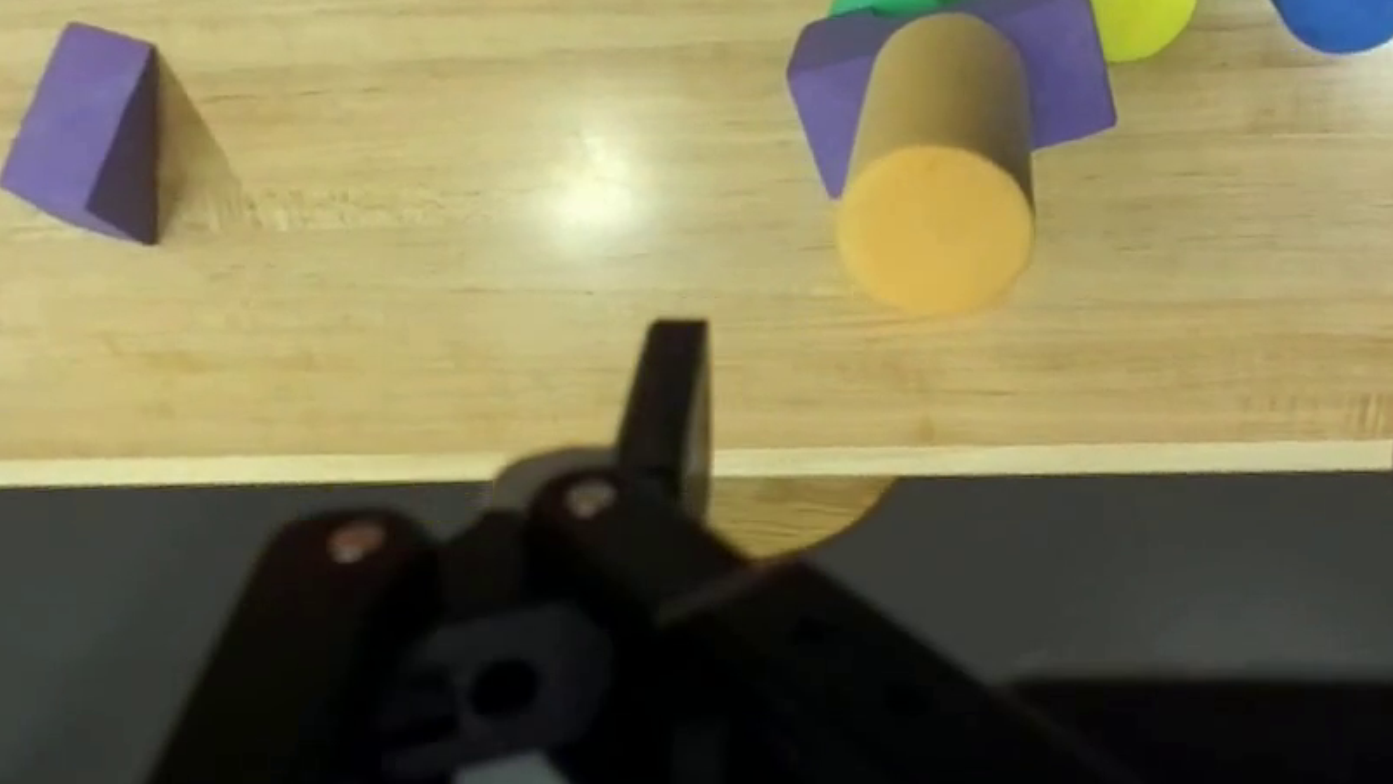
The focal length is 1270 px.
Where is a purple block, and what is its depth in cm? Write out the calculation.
Position in the image: (82, 153)
Opposite edges: (73, 222), (134, 39)
Apparent size = sqrt((134 - 73)^2 + (222 - 39)^2) = 193 px
Physical size ≈ 7.9 cm
Depth = focal length * physical size / apparent size = 1270 * 7.9 / 193 = 52.0 cm
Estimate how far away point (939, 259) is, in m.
0.240
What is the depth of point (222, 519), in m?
1.953
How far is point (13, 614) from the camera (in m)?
2.121
